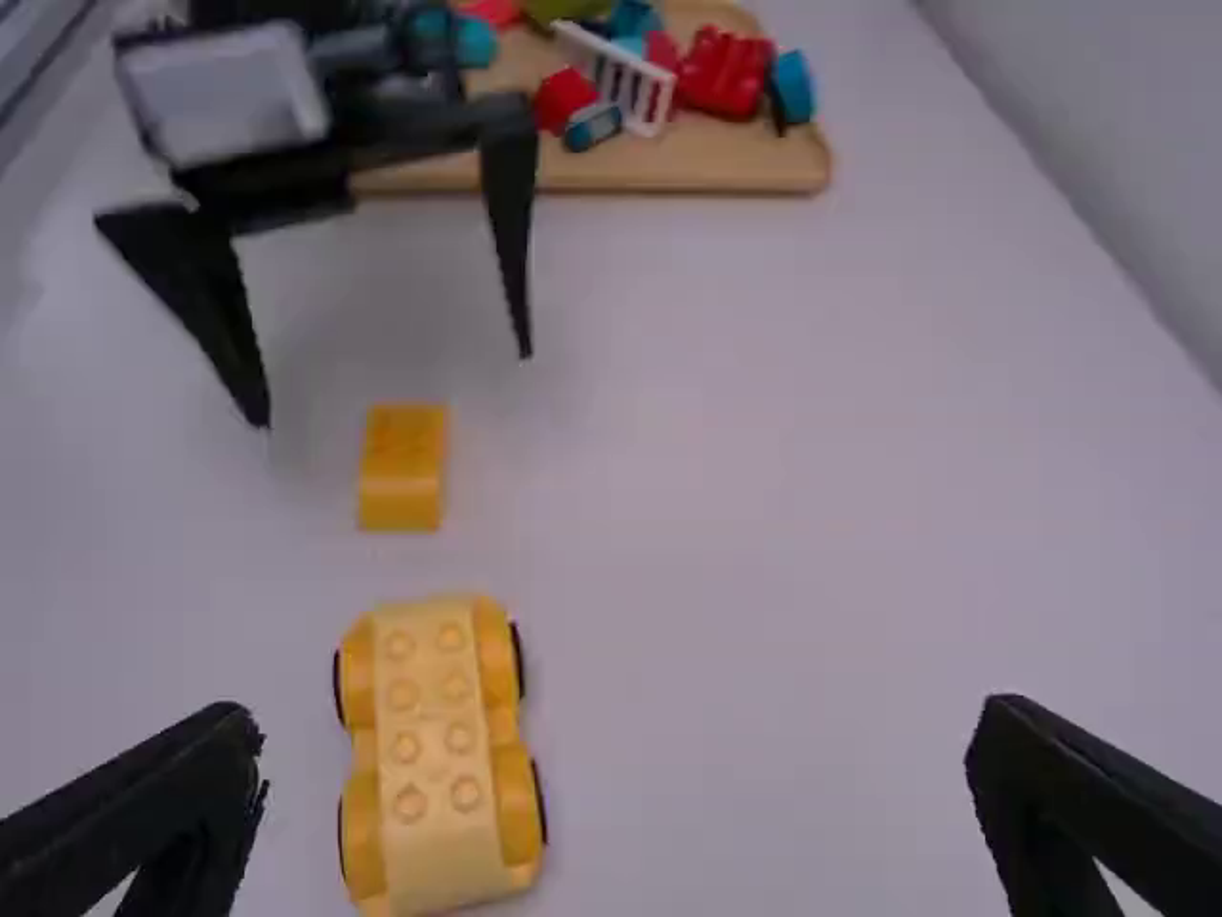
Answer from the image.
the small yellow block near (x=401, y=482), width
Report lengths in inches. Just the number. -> 1.2
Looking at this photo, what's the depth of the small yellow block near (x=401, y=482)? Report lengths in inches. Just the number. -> 11.6
